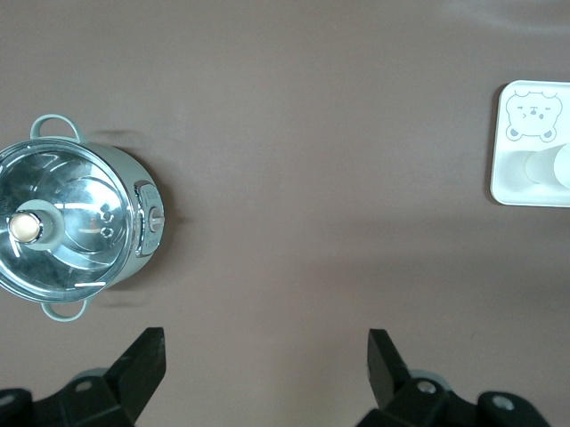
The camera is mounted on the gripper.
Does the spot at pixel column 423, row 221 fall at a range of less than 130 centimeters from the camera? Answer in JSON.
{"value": true}
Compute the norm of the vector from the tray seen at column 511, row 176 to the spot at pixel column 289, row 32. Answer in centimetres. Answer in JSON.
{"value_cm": 48.0}
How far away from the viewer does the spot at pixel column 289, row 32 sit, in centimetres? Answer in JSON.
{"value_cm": 60.3}
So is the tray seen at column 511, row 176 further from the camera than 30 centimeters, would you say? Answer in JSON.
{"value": true}
